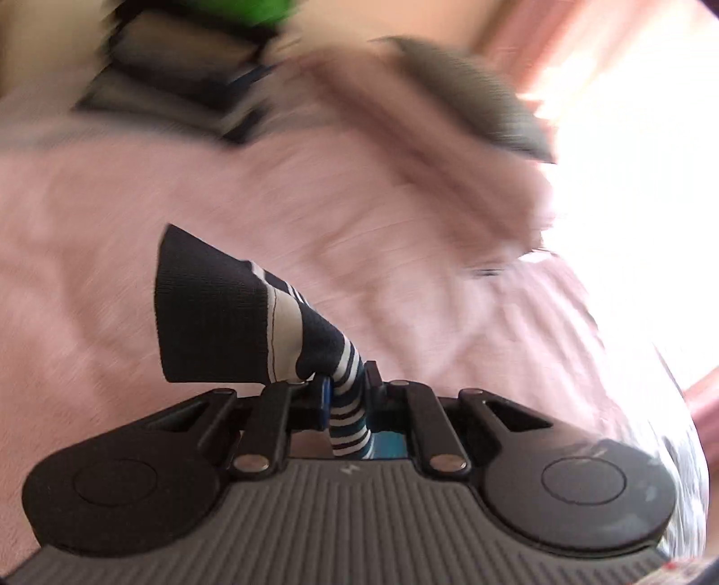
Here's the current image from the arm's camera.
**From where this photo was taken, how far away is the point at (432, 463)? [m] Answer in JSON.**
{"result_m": 0.059}

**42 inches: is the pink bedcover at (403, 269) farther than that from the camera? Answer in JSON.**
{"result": false}

